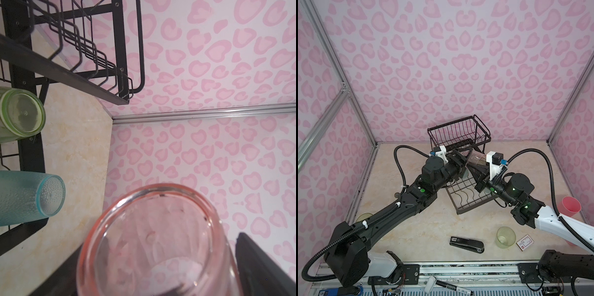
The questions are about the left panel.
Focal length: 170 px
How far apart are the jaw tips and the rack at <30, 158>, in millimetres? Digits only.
340
